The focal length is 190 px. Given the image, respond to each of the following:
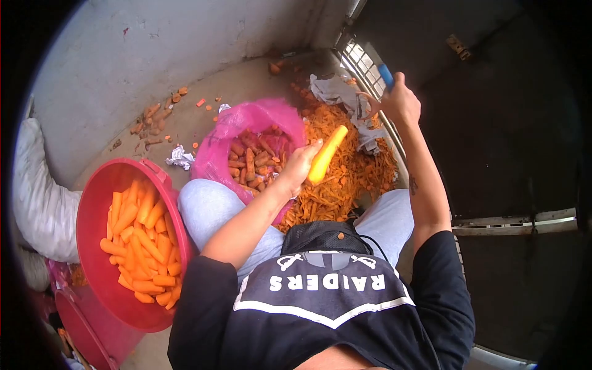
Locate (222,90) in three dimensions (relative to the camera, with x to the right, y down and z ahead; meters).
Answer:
(-0.476, -0.613, 0.917)

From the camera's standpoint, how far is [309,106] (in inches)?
39.65

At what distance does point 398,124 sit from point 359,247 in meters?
0.279

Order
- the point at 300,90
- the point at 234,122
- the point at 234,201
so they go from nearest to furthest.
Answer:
the point at 234,201, the point at 234,122, the point at 300,90

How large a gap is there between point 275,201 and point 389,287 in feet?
0.761

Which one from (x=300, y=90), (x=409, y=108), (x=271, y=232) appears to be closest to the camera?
(x=409, y=108)

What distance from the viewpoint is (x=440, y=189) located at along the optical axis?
0.935 feet

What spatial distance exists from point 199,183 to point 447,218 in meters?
0.494

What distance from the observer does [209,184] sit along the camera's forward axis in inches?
14.23

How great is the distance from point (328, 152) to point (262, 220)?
0.172 metres

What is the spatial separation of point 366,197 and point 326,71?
921 millimetres

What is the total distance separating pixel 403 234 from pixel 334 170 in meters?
0.448

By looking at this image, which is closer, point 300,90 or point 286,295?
point 286,295

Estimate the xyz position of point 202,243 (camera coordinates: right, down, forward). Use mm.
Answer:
(-209, 103, 342)

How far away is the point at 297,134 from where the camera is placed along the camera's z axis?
744mm

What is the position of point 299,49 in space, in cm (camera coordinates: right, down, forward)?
(-3.0, -105.8, 108.9)

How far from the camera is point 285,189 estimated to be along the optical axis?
328 millimetres

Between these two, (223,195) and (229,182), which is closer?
(223,195)

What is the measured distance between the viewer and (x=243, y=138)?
33.94 inches

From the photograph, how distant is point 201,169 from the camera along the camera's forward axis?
55.7 centimetres

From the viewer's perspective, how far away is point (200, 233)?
0.337 metres

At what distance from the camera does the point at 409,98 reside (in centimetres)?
30.3

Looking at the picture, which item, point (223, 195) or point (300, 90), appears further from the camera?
point (300, 90)
